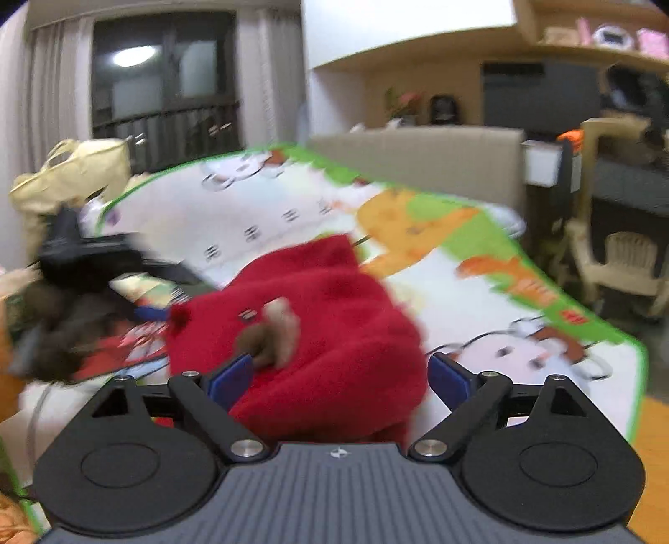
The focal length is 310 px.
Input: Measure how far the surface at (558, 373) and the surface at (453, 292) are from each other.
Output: 25.2 centimeters
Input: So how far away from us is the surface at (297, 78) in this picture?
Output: 254.5 centimeters
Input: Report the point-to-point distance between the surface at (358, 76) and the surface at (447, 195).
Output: 146.4 centimeters
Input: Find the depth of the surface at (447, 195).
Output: 137.1 centimeters
